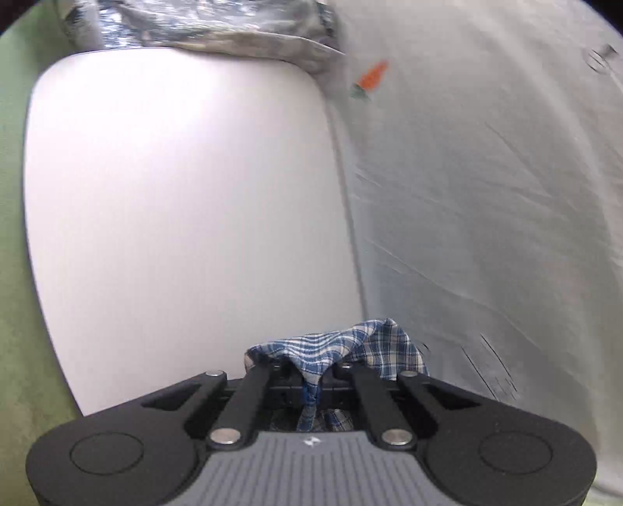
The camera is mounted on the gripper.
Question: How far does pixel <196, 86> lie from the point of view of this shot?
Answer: The camera sees pixel <196, 86> at a depth of 236 mm.

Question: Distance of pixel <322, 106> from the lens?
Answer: The z-distance from the camera to pixel <322, 106> is 365 mm.

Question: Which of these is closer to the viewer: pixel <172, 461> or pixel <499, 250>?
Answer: Of pixel <172, 461> and pixel <499, 250>, the one in front from the camera's view is pixel <172, 461>.

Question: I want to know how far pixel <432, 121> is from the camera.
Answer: The camera sees pixel <432, 121> at a depth of 286 mm.

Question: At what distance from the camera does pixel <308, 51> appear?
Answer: Pixel <308, 51> is at a depth of 333 mm.

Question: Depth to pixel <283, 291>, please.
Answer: Pixel <283, 291> appears at a camera distance of 337 mm.

